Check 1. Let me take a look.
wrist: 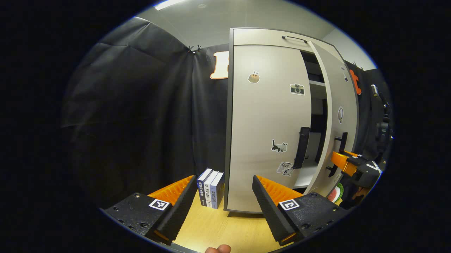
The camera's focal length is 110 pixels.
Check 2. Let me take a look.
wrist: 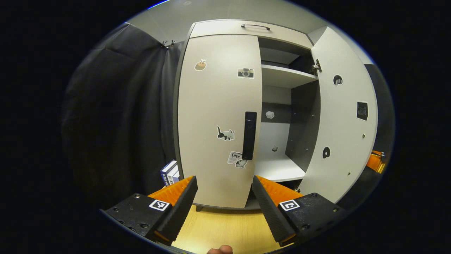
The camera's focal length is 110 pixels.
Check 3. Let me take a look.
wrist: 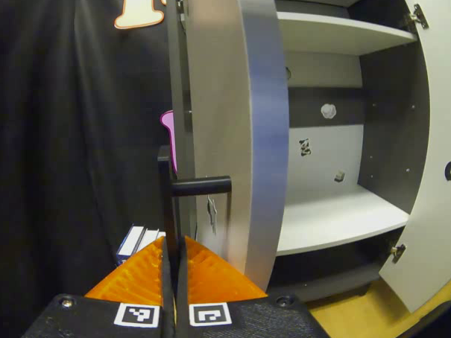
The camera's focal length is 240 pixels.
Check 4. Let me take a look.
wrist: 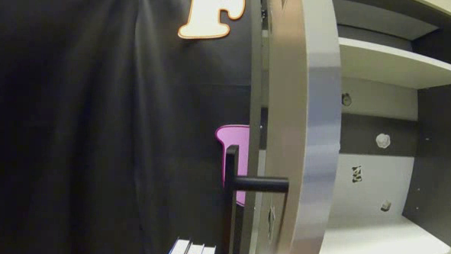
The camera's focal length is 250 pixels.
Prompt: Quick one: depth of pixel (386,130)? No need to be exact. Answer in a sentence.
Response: By my estimate, pixel (386,130) is 0.51 m from the camera.

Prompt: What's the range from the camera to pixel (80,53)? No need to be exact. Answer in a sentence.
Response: The distance between the lens and pixel (80,53) is 0.53 m.

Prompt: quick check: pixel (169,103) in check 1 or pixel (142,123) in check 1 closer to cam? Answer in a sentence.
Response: Checking pixel (169,103) in check 1 against pixel (142,123) in check 1, the one with less depth is pixel (142,123) in check 1.

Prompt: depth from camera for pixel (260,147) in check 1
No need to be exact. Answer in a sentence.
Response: The image puts pixel (260,147) in check 1 at a depth of 0.34 m.

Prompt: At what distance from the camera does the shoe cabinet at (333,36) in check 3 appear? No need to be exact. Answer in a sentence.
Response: From where the picture was taken, the shoe cabinet at (333,36) in check 3 is about 0.34 m away.

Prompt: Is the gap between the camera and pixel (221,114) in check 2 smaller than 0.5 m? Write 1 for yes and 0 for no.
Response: 1

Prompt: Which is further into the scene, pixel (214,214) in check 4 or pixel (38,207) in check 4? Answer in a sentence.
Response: Of pixel (214,214) in check 4 and pixel (38,207) in check 4, the more remote from the camera is pixel (214,214) in check 4.

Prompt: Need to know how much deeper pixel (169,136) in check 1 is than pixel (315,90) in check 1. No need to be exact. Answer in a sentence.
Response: Relative to the camera, pixel (169,136) in check 1 is deeper than pixel (315,90) in check 1 by 0.34 m.

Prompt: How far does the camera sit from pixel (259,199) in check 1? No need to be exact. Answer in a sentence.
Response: The camera sees pixel (259,199) in check 1 at a depth of 0.10 m.

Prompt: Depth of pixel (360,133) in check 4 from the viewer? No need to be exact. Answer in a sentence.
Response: The camera sees pixel (360,133) in check 4 at a depth of 0.51 m.

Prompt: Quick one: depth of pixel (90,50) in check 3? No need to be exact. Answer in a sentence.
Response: The distance between the lens and pixel (90,50) in check 3 is 0.56 m.

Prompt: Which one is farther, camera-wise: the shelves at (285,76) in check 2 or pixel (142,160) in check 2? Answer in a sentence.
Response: Of the pair the shelves at (285,76) in check 2 and pixel (142,160) in check 2, the one farther out is pixel (142,160) in check 2.

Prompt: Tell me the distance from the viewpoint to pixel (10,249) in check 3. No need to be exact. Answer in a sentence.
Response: The estimated depth of pixel (10,249) in check 3 from the camera is 0.38 m.

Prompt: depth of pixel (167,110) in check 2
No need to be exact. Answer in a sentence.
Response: Measured from the camera, pixel (167,110) in check 2 is 0.81 m away.

